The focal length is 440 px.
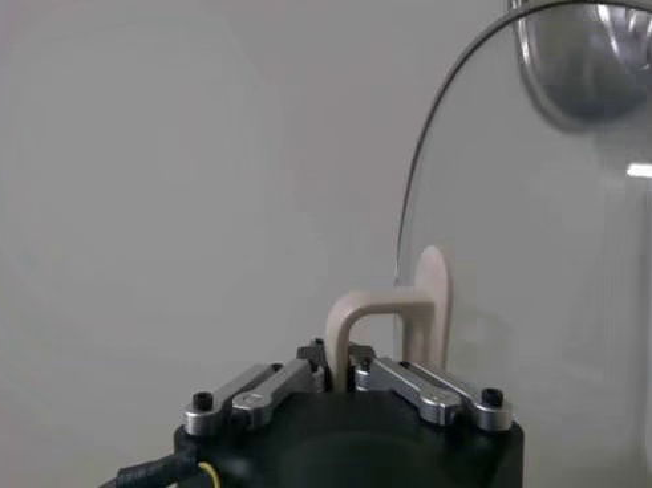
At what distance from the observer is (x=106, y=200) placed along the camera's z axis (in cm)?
60.3

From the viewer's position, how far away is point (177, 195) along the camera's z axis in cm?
59.4

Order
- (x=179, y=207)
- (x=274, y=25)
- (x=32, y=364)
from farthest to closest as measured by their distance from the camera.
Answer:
(x=32, y=364) → (x=179, y=207) → (x=274, y=25)

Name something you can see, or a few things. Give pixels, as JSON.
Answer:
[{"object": "handle", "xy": [429, 310]}]

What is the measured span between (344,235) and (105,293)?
357 millimetres

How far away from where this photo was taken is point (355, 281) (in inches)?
23.37

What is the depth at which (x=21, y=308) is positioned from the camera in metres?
0.631

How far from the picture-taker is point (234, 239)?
0.597 meters

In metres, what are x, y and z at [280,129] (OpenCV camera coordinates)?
(-0.060, -0.150, 0.572)

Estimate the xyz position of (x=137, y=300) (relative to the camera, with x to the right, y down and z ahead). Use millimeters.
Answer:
(-273, 81, 618)

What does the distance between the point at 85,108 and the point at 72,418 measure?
1.522 feet

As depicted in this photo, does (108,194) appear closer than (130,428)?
Yes

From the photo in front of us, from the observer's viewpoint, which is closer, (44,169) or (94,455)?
(44,169)

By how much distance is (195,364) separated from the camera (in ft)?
2.056

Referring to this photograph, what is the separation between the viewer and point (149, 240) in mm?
607

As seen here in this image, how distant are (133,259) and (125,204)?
0.078m

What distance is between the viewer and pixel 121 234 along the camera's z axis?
23.93 inches

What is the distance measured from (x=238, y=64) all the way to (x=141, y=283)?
331 mm
